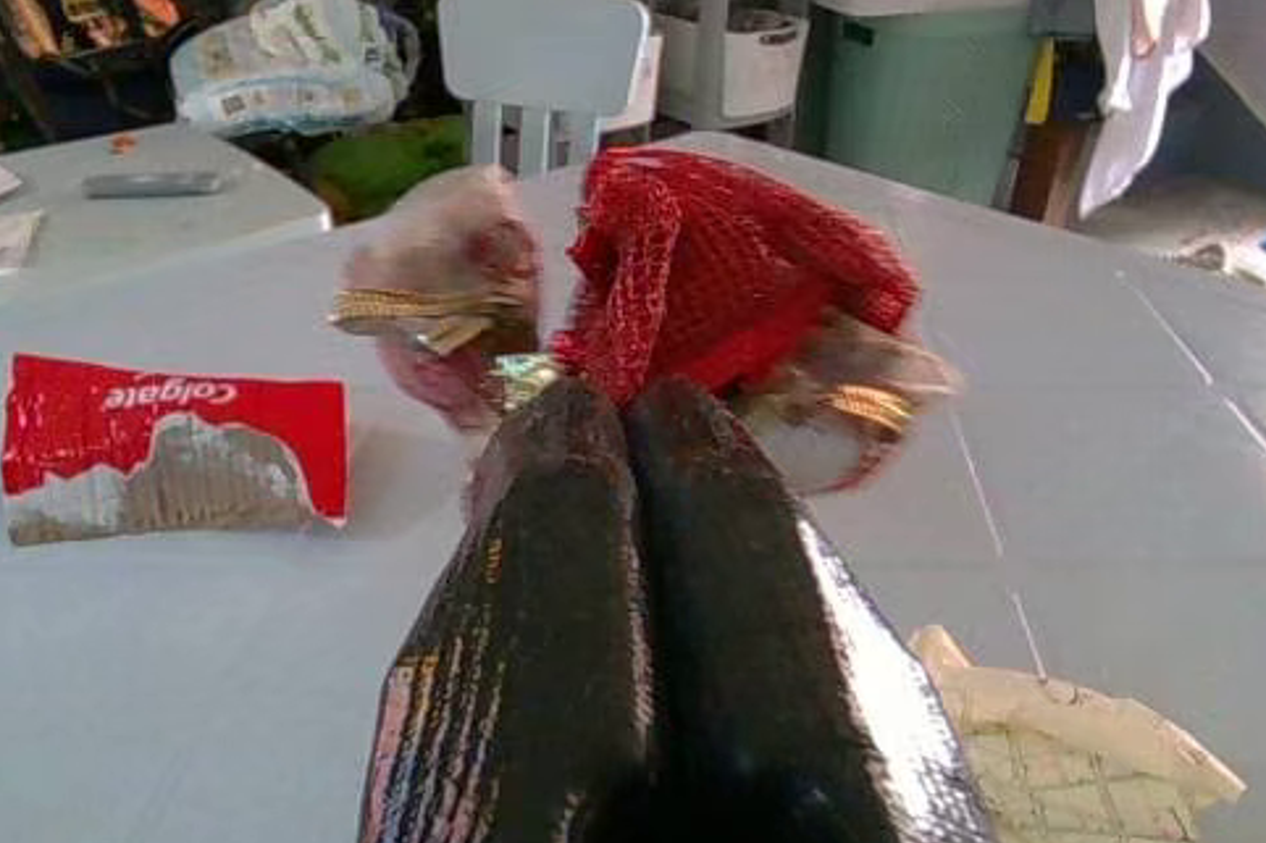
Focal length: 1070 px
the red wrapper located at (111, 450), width approx. 2 inches
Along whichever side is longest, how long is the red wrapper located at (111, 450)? approx. 4 inches
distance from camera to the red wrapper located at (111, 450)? approx. 14 inches
